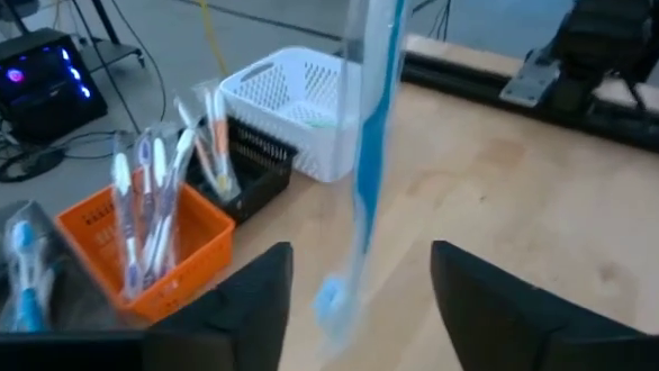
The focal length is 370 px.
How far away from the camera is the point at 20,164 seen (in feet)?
6.353

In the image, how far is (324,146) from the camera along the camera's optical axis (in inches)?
15.63

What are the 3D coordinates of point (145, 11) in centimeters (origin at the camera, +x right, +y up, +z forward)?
(-184.3, 173.9, 361.7)

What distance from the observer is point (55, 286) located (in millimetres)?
354

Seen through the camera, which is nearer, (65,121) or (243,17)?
(65,121)

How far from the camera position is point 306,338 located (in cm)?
30.4

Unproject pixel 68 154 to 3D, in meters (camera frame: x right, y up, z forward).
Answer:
(-1.446, 0.171, 1.981)

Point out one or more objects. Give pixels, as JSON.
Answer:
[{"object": "brush", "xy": [364, 153]}]

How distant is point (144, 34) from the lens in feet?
10.521

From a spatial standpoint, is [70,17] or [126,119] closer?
[126,119]

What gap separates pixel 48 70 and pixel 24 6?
930mm

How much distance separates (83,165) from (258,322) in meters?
2.231

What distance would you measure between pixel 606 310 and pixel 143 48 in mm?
3435

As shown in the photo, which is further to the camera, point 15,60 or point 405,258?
point 15,60

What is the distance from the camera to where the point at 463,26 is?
2.876 m

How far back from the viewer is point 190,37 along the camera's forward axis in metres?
3.088

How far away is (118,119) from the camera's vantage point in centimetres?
221.4

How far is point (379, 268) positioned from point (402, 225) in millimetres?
61
